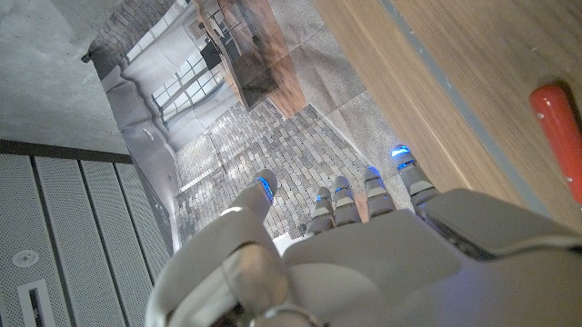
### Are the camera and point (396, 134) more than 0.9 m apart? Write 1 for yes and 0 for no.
0

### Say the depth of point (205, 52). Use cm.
Close to 69.5 cm.

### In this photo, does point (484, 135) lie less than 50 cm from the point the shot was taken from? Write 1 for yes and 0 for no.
1

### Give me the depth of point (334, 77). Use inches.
Roughly 22.2 in.

